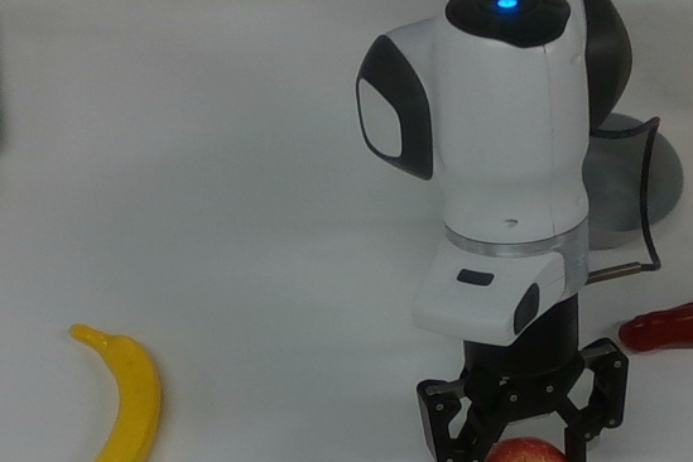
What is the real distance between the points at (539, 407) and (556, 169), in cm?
19.2
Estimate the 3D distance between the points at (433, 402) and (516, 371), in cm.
6.0
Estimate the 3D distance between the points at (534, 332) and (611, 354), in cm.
8.9
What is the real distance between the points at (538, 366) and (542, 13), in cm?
22.1
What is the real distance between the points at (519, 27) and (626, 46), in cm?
15.7
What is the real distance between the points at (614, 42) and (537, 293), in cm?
18.3
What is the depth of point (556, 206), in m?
0.653
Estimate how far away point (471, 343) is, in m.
0.730
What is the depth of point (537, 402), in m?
0.761
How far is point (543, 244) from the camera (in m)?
0.659
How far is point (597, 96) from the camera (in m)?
0.727
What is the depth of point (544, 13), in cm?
61.1
